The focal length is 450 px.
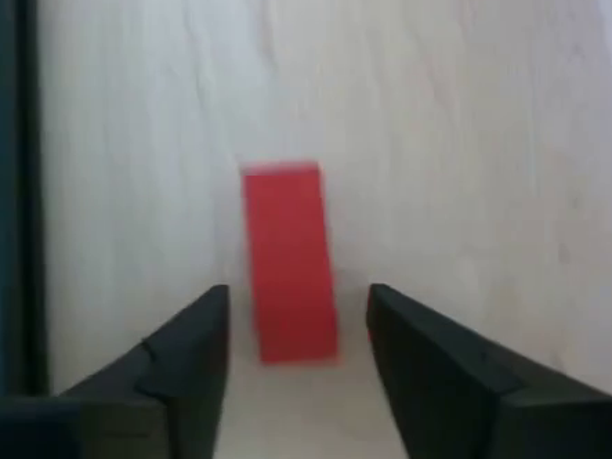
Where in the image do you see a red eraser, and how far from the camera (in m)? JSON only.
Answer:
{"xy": [292, 261], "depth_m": 0.111}

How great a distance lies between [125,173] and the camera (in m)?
0.11

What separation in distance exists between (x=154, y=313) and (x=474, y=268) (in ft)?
0.26

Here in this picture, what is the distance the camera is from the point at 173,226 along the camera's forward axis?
0.11m

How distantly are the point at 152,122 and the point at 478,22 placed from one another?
0.299 ft

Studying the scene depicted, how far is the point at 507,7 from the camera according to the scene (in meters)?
0.13

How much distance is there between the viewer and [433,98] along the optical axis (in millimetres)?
120

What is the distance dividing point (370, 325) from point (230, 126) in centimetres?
6.0

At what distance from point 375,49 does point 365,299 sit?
66mm

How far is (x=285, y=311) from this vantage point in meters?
0.11

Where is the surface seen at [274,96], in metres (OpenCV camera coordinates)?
(-0.009, -0.035, 0.116)

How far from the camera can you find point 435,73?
0.12 m

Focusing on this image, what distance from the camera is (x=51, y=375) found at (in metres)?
0.10

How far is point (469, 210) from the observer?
118mm

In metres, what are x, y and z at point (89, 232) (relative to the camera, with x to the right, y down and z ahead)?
(-0.054, 0.001, 0.106)
